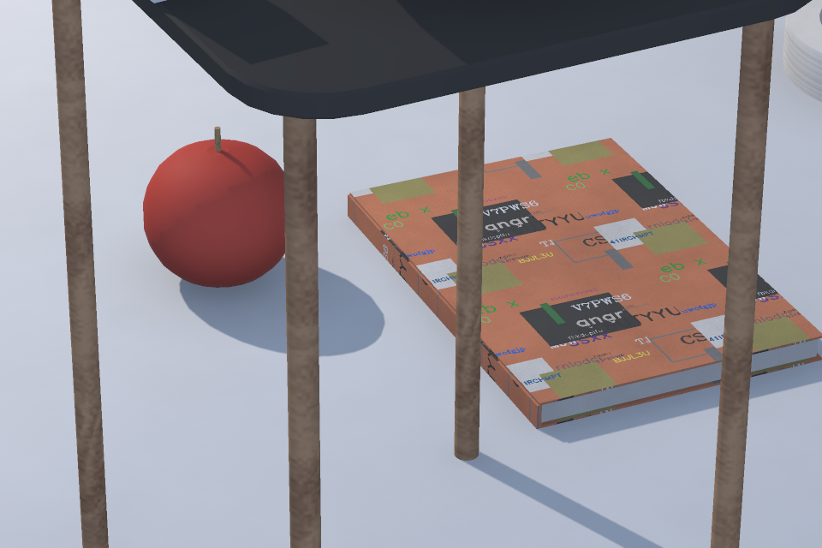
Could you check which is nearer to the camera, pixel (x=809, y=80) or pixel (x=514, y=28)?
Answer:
Pixel (x=514, y=28), it seems.
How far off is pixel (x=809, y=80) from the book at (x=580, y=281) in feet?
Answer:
That's roughly 0.7 ft.
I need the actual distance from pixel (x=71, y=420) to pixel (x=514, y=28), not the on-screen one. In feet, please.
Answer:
Estimated: 1.3 ft.
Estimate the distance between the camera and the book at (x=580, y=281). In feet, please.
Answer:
Its depth is about 4.3 ft.
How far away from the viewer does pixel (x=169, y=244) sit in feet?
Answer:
It's about 4.2 ft away.
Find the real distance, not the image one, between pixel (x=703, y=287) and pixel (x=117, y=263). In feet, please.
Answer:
They're about 0.8 ft apart.
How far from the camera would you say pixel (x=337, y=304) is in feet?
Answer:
About 4.3 ft from the camera.
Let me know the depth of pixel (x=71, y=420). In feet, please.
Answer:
It's 4.0 ft away.
